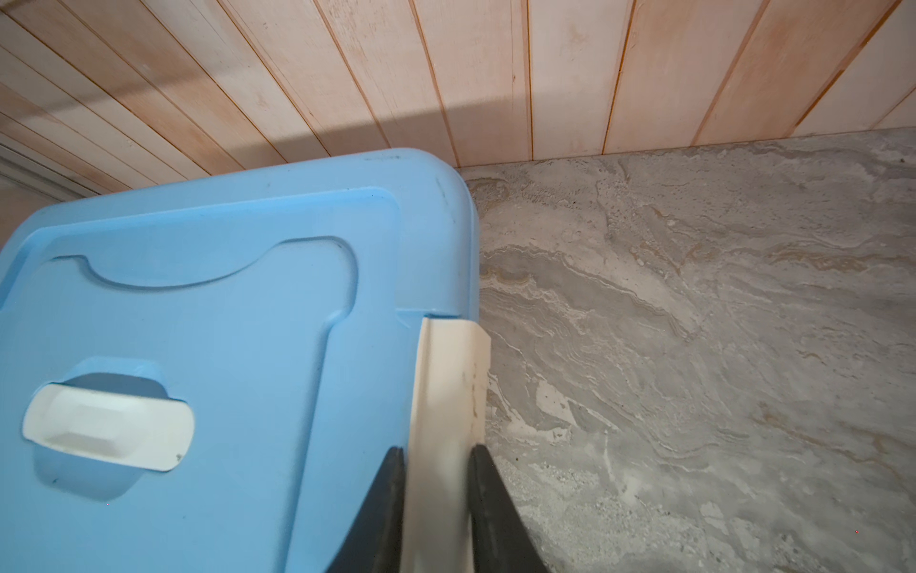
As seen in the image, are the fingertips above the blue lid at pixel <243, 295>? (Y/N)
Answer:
N.
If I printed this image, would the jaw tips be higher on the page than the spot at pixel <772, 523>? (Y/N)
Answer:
Y.
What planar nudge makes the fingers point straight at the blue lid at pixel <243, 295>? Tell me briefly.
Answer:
About 0.084 metres to the left and 0.018 metres up.
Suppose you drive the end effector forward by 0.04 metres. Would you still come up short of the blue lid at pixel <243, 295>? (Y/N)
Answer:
Y
